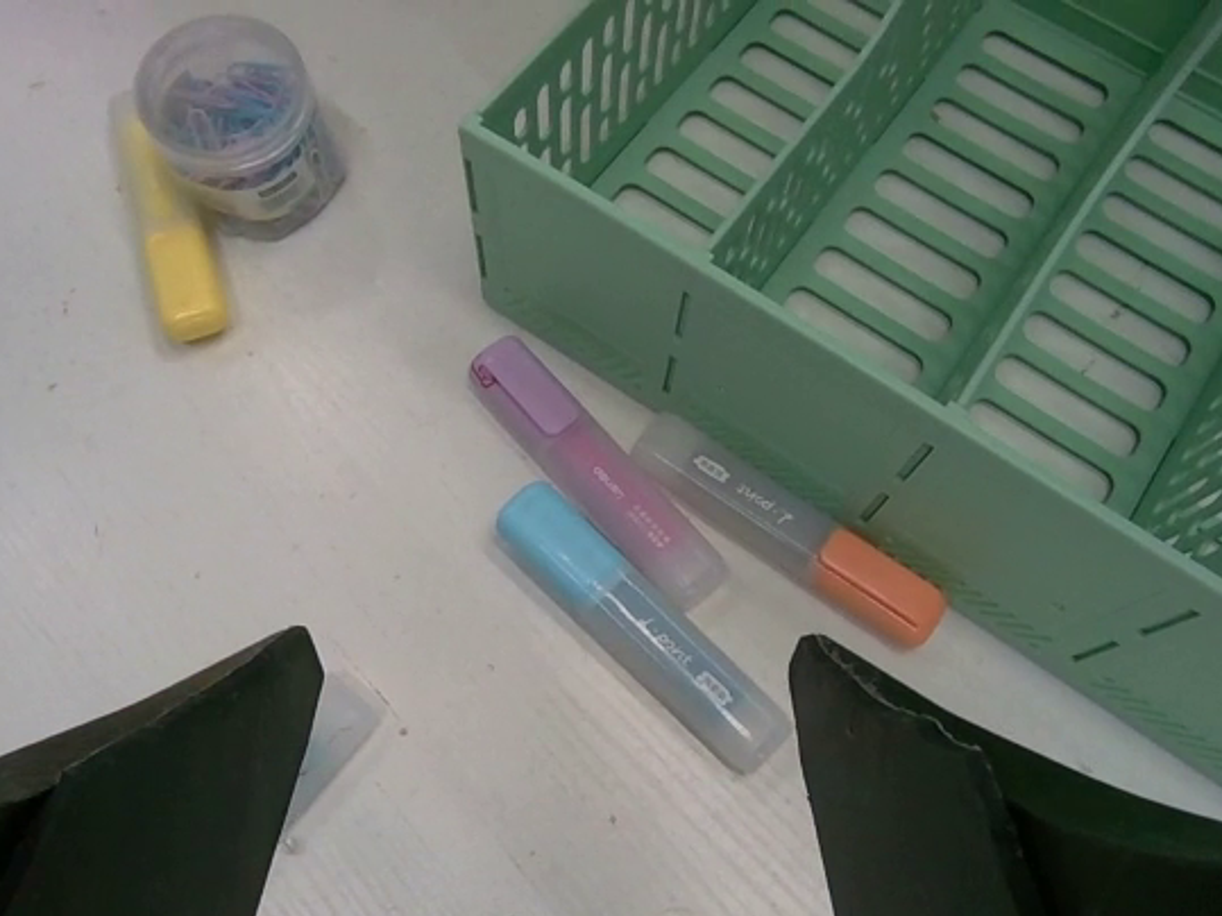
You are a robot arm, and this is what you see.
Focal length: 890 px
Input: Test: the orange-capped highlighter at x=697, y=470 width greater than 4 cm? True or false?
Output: False
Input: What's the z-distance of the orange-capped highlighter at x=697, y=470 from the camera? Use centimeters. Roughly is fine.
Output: 30 cm
